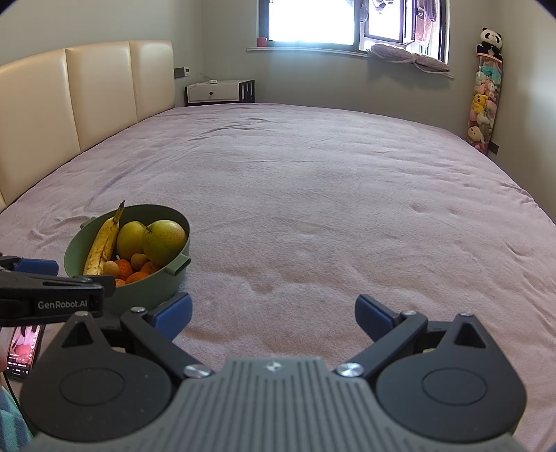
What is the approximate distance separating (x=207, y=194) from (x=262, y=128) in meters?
0.568

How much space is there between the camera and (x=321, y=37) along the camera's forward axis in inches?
72.72

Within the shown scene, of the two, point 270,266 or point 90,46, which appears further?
point 90,46

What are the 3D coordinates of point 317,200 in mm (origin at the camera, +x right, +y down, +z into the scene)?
(91, -73, 539)

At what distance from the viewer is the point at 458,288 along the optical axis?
1.070 feet

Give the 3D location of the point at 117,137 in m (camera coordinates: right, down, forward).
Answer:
(-0.770, -0.479, 1.054)

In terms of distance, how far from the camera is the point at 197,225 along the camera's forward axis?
0.467 meters

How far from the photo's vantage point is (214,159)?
739 mm

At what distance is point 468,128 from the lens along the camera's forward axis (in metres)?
1.755

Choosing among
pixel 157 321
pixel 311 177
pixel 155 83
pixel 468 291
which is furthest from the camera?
pixel 155 83

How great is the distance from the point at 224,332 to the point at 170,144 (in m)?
0.825

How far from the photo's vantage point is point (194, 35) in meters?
1.700

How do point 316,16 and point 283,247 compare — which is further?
point 316,16

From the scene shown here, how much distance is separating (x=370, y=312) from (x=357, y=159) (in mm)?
710

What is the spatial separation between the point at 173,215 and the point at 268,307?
201mm

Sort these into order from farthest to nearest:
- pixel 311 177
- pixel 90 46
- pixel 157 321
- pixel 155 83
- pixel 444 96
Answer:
1. pixel 444 96
2. pixel 155 83
3. pixel 90 46
4. pixel 311 177
5. pixel 157 321

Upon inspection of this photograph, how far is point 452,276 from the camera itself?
0.346 meters

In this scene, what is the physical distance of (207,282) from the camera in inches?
14.08

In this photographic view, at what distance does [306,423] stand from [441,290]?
1.238 ft

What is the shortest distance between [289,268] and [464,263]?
31.3 cm

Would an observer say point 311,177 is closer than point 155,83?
Yes

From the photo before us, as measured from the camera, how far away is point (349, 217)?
487mm

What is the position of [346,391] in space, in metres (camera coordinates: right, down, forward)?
(0.016, 0.035, 0.049)
